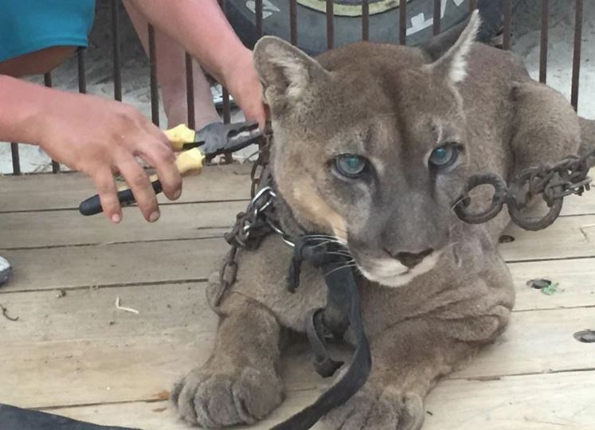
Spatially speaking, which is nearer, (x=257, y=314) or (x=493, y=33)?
(x=257, y=314)

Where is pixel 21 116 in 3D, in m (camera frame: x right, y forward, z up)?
(-0.56, 1.97, 0.20)

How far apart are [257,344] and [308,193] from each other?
33cm

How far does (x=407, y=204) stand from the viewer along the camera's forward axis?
5.64ft

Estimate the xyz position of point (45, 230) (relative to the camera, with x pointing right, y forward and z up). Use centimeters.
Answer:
(-72, 275, -4)

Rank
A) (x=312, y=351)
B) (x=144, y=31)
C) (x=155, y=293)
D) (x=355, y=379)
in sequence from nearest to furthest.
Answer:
1. (x=355, y=379)
2. (x=312, y=351)
3. (x=155, y=293)
4. (x=144, y=31)

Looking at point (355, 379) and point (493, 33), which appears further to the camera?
point (493, 33)

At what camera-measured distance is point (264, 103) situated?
2.15 metres

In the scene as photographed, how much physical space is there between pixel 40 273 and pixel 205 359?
2.16 feet

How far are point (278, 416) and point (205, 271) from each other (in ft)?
2.35

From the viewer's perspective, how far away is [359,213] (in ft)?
5.81

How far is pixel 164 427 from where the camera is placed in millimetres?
1835

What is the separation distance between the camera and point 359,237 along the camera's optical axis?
5.78ft

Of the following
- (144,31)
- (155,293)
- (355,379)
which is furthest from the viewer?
(144,31)

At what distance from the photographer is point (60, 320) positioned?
2.25 meters

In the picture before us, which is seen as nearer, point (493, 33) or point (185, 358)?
point (185, 358)

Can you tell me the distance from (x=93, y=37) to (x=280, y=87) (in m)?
3.16

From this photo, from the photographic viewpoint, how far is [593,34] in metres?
5.08

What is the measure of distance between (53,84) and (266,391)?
312cm

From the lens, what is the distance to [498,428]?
5.91ft

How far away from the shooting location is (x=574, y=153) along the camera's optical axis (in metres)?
2.81

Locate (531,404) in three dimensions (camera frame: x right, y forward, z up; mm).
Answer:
(454, 1869, -368)

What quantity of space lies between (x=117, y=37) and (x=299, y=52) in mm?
1544
